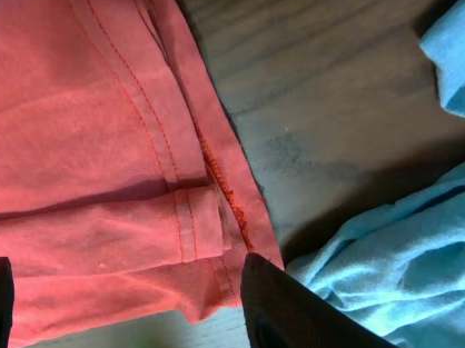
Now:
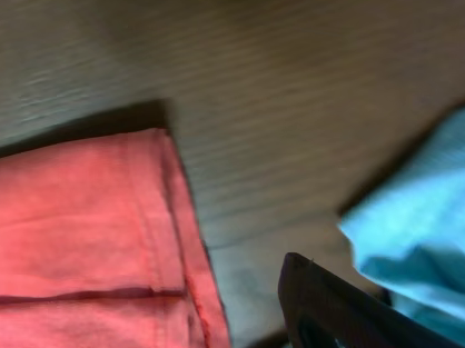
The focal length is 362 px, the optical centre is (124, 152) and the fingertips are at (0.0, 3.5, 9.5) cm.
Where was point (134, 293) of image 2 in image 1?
[145, 192]
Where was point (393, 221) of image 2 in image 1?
out of view
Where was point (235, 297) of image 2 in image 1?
[274, 173]
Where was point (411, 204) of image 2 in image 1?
out of view
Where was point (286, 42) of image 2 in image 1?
out of view
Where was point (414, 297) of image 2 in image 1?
out of view
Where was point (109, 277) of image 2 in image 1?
[108, 173]
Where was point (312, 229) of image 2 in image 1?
[378, 60]
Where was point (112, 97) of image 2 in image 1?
out of view
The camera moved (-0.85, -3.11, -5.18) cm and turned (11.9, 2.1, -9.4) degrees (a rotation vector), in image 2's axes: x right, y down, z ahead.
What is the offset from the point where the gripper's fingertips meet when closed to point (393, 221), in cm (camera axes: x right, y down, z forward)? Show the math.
In image 1: out of view, so can't triangulate
Depth by eye: about 17.4 cm
Right of the camera: about 13.1 cm
Down from the camera: about 3.4 cm
Offset = (right, down, depth) - fingertips = (13.1, 3.4, 17.4) - (0.0, 3.5, 9.5) = (13.1, -0.1, 7.9) cm
Would the fingertips close on that exact spot? no
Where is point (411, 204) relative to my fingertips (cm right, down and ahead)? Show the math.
In image 1: out of view, so can't triangulate
Depth by eye: about 16.8 cm
Right of the camera: about 13.5 cm
Down from the camera: about 2.4 cm
Offset = (right, down, depth) - fingertips = (13.5, 2.4, 16.8) - (0.0, 3.5, 9.5) = (13.5, -1.1, 7.3) cm
Would the fingertips close on that exact spot? no
